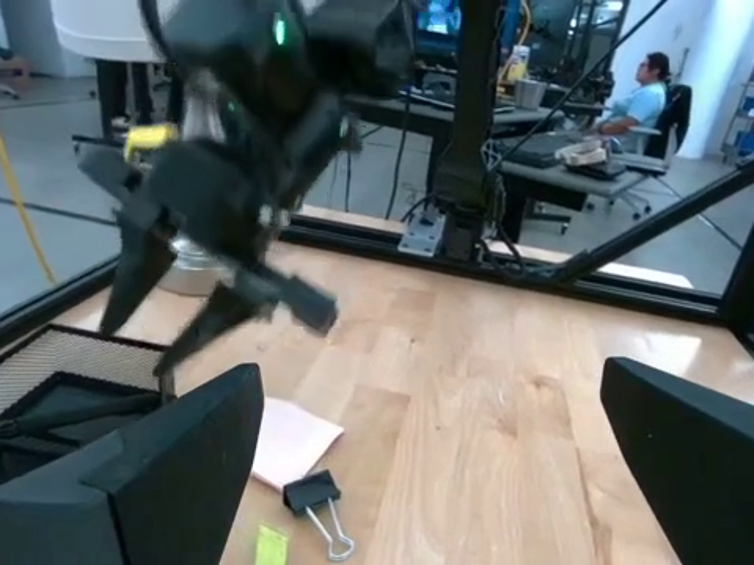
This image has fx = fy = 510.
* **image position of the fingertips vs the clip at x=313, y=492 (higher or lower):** Higher.
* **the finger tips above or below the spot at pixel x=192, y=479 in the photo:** Above.
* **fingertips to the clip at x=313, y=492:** 25 cm.
